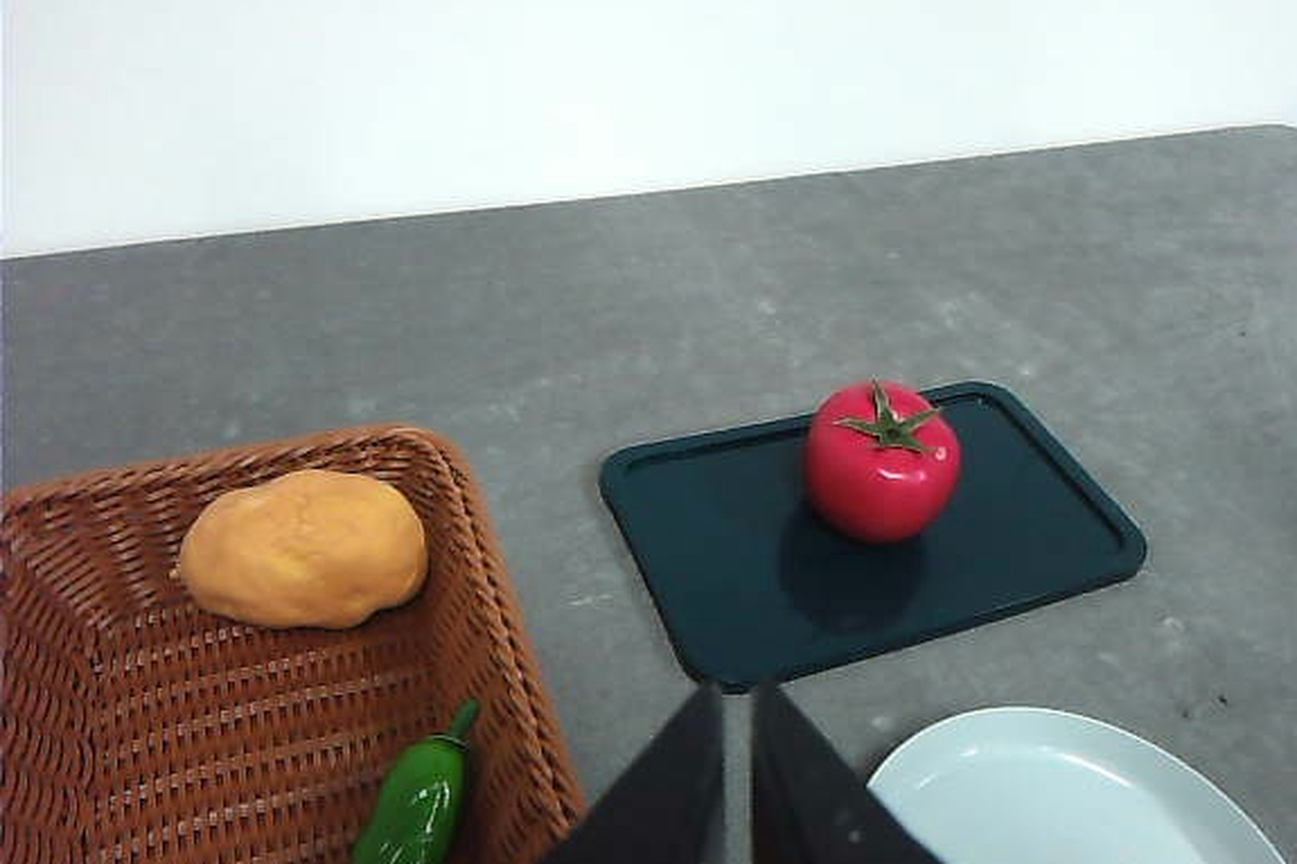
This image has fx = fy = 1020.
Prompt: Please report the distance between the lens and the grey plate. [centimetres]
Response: 41.8cm.

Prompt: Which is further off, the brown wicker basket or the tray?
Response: The tray.

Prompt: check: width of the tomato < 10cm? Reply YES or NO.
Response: YES.

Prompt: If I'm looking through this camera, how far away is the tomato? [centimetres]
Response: 49.7cm.

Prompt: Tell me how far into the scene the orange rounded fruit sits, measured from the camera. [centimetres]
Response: 40.5cm.

